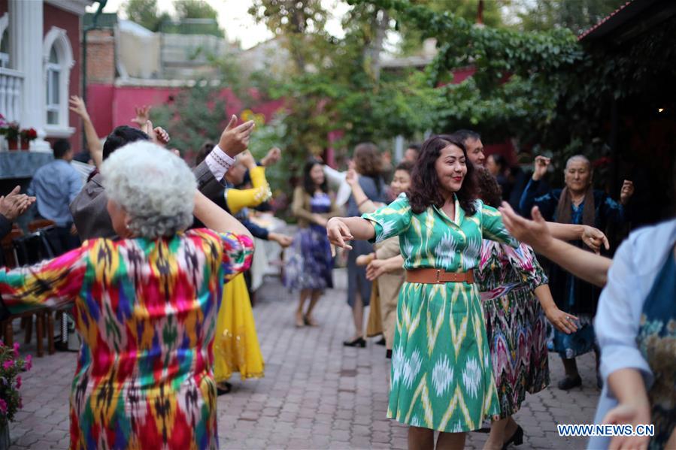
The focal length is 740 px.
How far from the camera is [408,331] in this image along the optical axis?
13.3 feet

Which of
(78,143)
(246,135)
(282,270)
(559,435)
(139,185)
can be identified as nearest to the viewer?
(139,185)

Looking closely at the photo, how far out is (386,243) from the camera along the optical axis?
732 cm

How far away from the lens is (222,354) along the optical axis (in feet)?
21.2

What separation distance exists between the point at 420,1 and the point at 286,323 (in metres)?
7.24

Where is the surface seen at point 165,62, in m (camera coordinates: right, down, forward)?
(-5.95, -5.61, 25.64)

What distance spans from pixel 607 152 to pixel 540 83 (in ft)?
3.55

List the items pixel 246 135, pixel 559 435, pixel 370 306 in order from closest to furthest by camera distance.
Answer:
pixel 246 135, pixel 559 435, pixel 370 306

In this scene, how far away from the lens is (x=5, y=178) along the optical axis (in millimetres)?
9336

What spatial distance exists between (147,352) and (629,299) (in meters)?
1.68

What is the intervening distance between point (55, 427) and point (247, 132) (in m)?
3.25

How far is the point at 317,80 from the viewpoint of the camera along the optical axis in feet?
48.8

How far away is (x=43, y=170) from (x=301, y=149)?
323 inches

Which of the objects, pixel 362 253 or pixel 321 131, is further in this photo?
pixel 321 131

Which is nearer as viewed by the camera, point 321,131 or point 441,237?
point 441,237

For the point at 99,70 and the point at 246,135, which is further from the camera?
the point at 99,70

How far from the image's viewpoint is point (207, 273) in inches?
108

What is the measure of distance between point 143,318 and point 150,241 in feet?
0.91

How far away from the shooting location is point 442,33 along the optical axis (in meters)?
7.82

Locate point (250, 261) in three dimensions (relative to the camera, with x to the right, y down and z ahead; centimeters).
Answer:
(-35, 15, 293)

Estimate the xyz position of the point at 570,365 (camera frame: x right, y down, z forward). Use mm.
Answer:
(2150, 1301, 6871)

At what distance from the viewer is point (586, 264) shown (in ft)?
9.27

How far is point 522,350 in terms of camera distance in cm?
502
